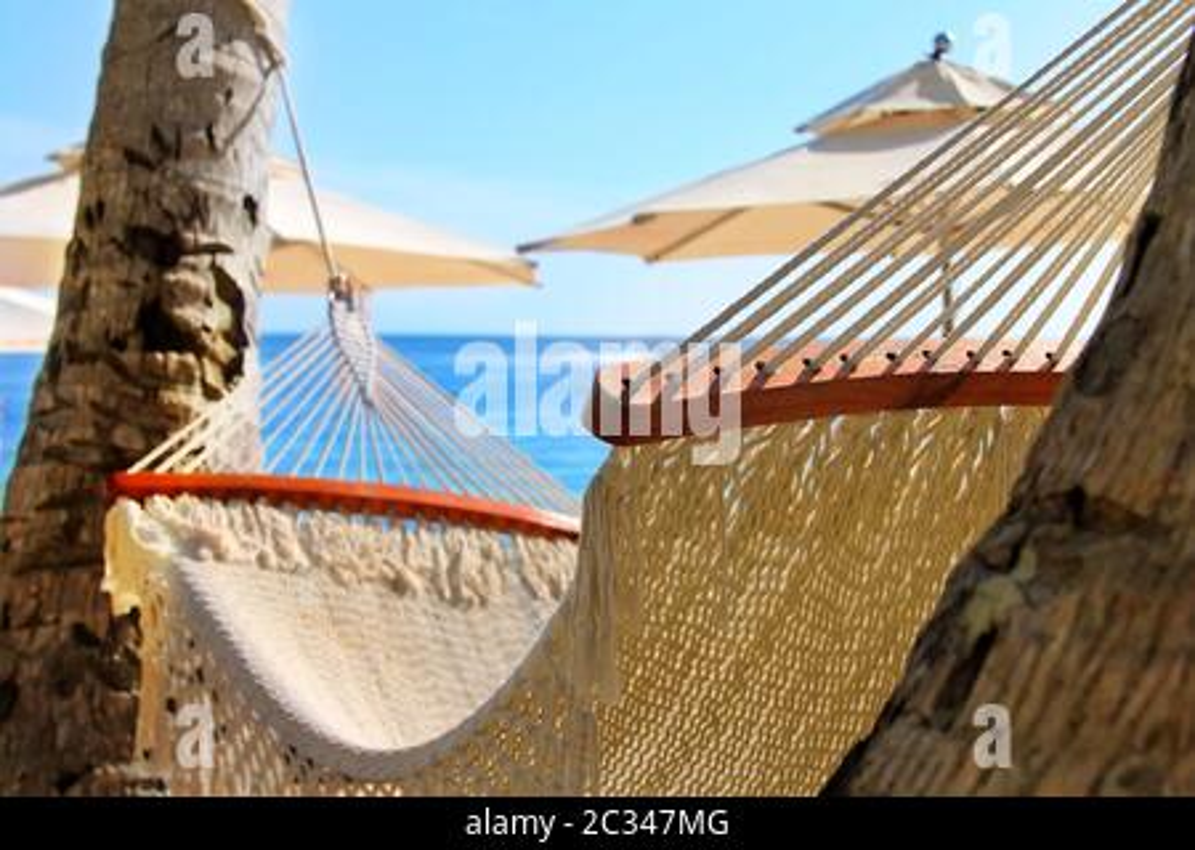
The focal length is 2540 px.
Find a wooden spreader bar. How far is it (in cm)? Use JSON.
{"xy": [808, 391], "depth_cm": 430.1}
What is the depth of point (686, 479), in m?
4.183
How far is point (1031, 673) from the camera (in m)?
3.065
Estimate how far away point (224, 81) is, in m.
6.262
